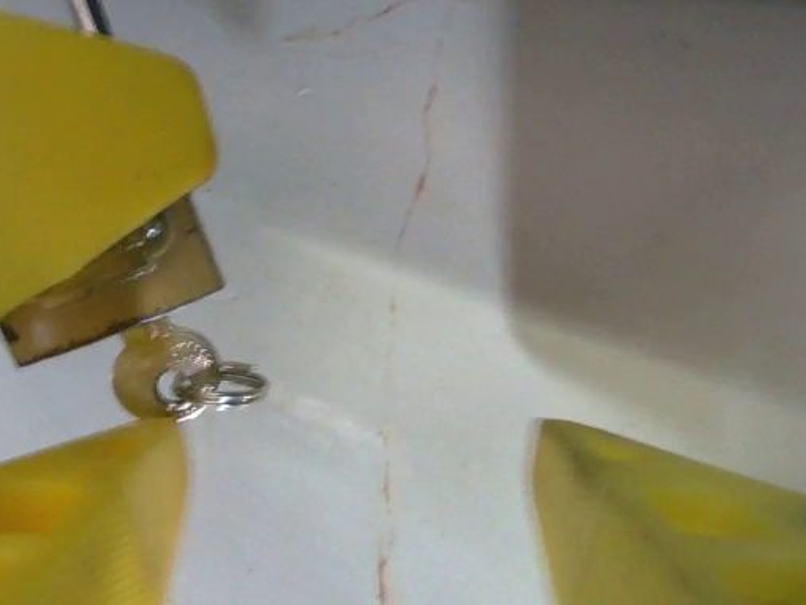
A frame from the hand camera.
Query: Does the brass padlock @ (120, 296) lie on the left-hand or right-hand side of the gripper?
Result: left
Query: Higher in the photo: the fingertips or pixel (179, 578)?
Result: the fingertips
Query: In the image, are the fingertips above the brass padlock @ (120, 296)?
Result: no
